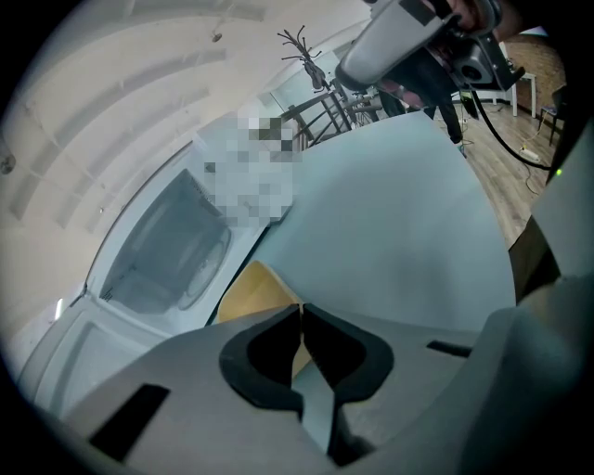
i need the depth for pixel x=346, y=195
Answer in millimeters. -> 263 millimeters
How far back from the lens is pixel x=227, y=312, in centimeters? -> 20.0 centimeters
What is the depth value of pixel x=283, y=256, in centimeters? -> 25.4 centimeters
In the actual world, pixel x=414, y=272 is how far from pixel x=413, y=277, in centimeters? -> 0.6 centimeters
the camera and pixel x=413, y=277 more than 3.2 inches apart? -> yes
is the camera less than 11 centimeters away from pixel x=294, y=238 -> no
